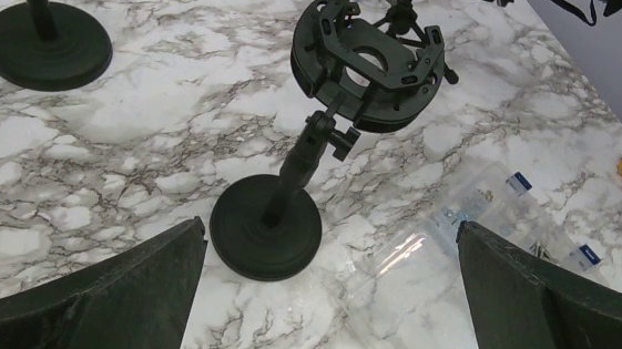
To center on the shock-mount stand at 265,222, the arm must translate left.
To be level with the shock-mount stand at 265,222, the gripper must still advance 15.3 cm.
